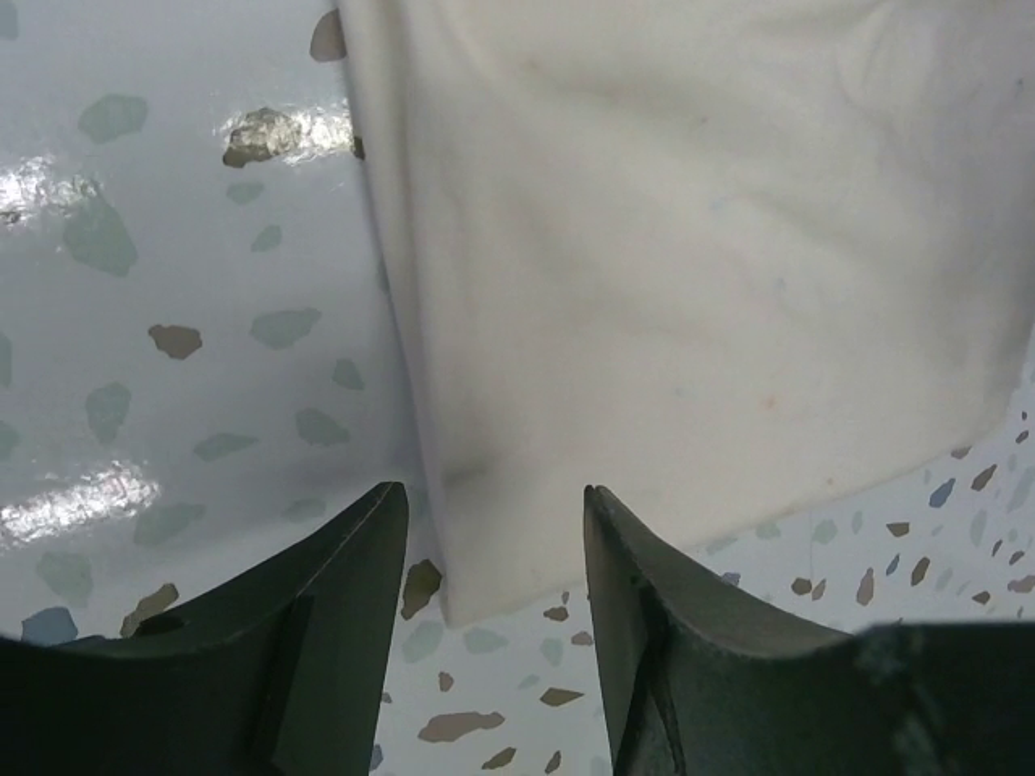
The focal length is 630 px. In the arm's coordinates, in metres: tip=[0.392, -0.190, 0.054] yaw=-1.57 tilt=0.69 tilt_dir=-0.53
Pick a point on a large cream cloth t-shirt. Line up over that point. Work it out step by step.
Large cream cloth t-shirt: at (709, 243)
Spot straight below the gripper: (442, 440)
Offset right in the picture ≈ 0.092 m
Offset up in the picture ≈ 0.057 m
Picture right, in the arm's axes = (cos(yaw), sin(yaw)) = (cos(-1.57), sin(-1.57)) = (0.001, -1.000)
Picture up, in the arm's axes = (-sin(yaw), cos(yaw)) = (1.000, 0.001)
Move = offset right * picture right + offset up * picture up = 0.092 * (0.001, -1.000) + 0.057 * (1.000, 0.001) = (0.057, -0.092) m
Goal = tip + move = (0.392, -0.190) + (0.057, -0.092) = (0.449, -0.282) m
Distance to move = sqrt(0.057^2 + (-0.092)^2) = 0.108 m
Lined up before the move (within 0.02 m)? 0.108 >= 0.02, so no
